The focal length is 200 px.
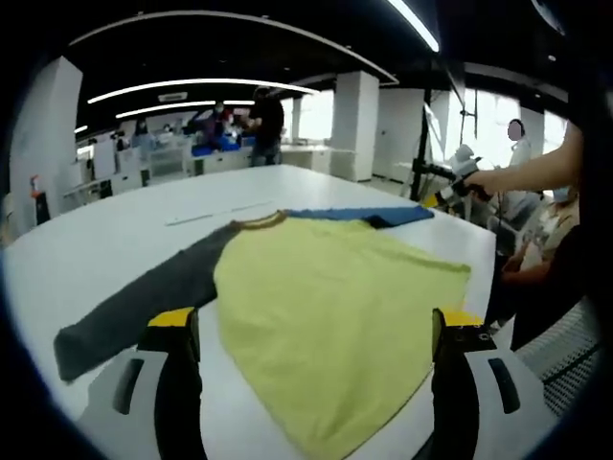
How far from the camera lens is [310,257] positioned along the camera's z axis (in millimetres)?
326

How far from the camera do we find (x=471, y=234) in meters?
0.449

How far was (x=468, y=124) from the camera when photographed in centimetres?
296.2

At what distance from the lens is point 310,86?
4.903m

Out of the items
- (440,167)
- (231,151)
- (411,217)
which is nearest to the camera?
(411,217)

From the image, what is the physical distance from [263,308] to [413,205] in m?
0.592

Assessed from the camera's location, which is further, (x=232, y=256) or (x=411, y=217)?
(x=411, y=217)

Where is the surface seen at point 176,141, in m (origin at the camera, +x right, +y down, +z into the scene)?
(-1.480, -0.900, 1.667)

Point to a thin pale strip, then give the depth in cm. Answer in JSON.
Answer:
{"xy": [215, 216], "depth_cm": 46.6}

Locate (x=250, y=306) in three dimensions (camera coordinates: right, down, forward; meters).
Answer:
(-0.077, 0.095, 0.220)

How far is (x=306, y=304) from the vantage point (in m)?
0.233

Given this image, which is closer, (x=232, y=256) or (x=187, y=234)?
(x=232, y=256)

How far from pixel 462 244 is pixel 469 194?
0.124 meters

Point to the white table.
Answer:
(115, 230)

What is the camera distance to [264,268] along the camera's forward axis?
0.288 meters

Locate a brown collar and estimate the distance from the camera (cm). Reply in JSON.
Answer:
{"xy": [257, 222], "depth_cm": 42.5}

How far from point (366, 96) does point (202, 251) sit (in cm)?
481.3

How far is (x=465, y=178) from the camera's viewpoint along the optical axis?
37.2 cm

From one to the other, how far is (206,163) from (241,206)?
1.912 m

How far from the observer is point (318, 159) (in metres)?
3.095
